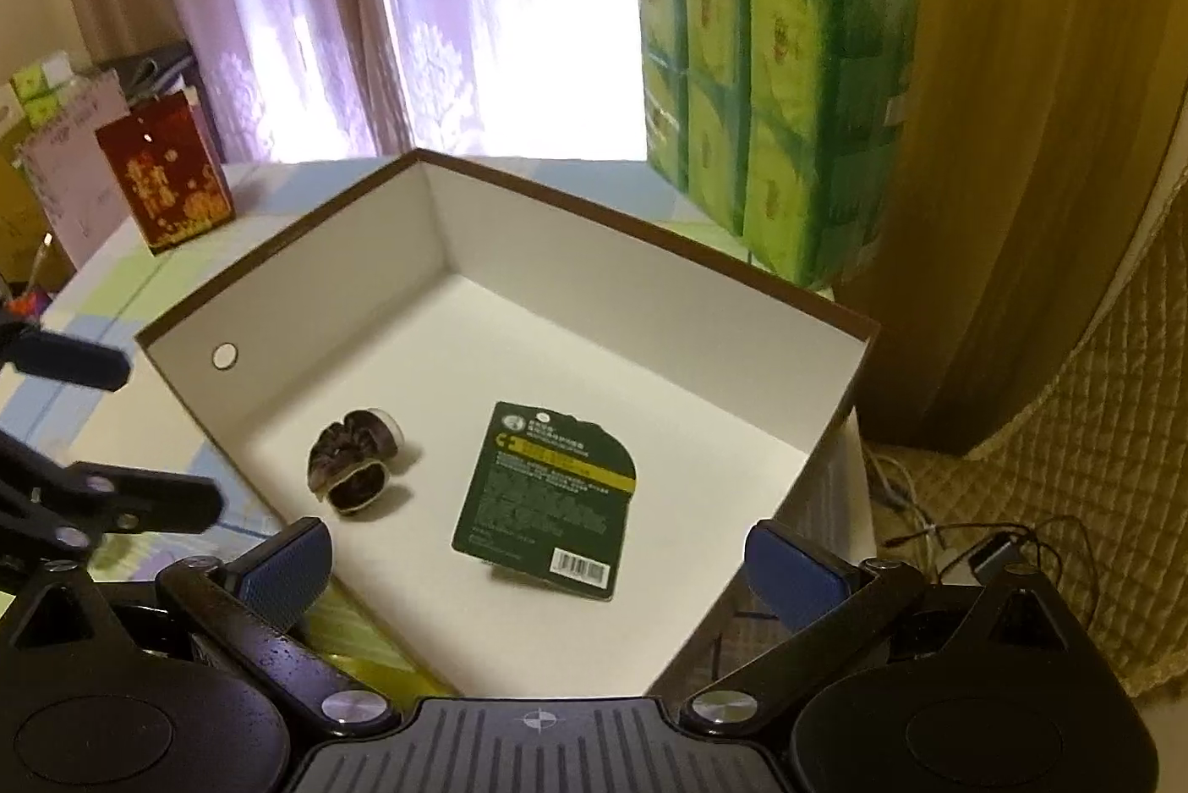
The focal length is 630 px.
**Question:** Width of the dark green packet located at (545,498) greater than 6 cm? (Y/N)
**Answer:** Y

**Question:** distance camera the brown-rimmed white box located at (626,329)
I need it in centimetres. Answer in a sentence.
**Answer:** In camera coordinates, the brown-rimmed white box located at (626,329) has a depth of 40.7 cm.

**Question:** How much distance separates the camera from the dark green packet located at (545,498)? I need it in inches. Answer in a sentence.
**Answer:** The estimated depth of the dark green packet located at (545,498) from the camera is 13.2 in.

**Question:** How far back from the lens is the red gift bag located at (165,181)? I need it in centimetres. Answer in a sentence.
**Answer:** The range from the camera to the red gift bag located at (165,181) is 54.5 cm.

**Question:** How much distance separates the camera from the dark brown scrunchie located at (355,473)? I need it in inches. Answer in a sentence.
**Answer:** The distance from the camera to the dark brown scrunchie located at (355,473) is 13.9 in.

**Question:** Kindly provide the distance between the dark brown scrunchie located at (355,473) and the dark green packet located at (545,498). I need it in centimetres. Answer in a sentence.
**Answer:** The distance separating the dark brown scrunchie located at (355,473) and the dark green packet located at (545,498) is roughly 11.2 cm.

